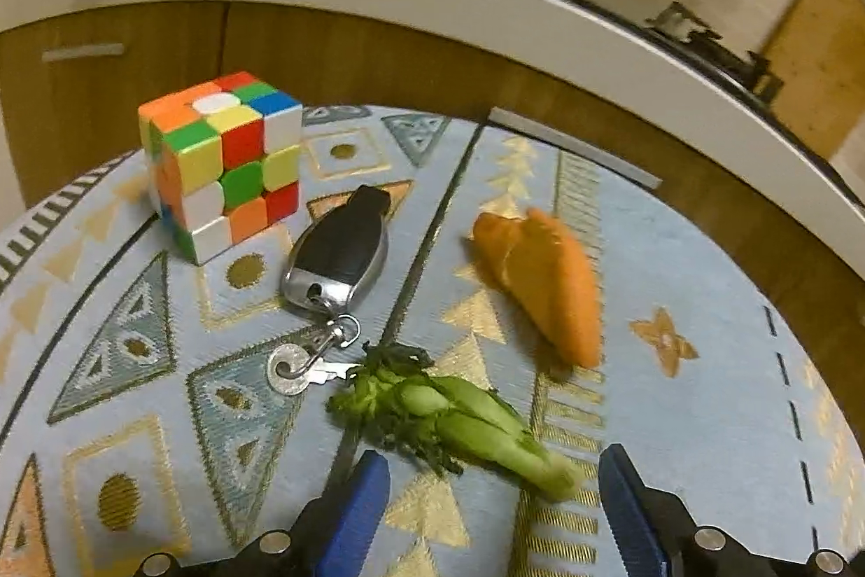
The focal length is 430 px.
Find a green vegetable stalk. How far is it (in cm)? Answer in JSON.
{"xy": [440, 421], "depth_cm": 12.9}
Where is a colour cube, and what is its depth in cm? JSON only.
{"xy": [222, 140], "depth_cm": 11.4}
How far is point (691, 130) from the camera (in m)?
0.27
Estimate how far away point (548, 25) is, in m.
0.22
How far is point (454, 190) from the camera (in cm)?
22.1
